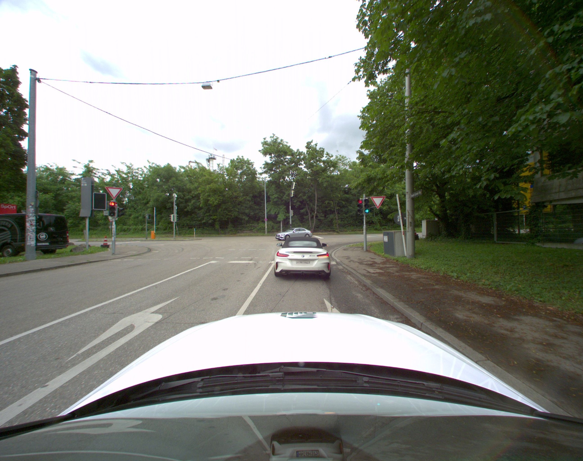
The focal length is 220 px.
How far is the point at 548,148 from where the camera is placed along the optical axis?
11.5 ft

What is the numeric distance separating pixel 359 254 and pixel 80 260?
46.9ft

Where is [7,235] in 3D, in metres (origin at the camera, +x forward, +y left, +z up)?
(11.43, 15.11, -0.32)

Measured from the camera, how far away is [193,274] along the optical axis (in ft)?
25.3

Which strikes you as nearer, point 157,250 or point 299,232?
point 157,250

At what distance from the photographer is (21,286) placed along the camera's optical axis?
6.24m

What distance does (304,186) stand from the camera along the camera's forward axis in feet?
127

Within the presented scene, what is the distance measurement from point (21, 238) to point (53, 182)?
46.8 metres

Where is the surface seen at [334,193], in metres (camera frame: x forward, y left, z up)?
(37.32, -6.63, 6.04)

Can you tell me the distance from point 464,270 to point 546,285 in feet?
6.53

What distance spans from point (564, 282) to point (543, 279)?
13.5 inches

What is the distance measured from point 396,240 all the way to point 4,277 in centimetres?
1507

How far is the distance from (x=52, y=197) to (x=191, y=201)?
84.0ft

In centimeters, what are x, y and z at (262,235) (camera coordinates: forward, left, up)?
(3754, 564, -112)

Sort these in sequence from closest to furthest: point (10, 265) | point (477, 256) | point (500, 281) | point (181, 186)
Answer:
point (500, 281) → point (477, 256) → point (10, 265) → point (181, 186)

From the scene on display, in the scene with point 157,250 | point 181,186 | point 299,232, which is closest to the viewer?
point 157,250

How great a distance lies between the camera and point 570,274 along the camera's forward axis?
197 inches

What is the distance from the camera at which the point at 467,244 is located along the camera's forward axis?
11945 millimetres

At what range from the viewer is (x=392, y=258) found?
9.90m

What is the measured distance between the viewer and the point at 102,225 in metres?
41.6

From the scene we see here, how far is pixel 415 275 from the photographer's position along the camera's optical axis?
6.69 m

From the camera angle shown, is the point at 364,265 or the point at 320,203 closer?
the point at 364,265

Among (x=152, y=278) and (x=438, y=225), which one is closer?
(x=152, y=278)
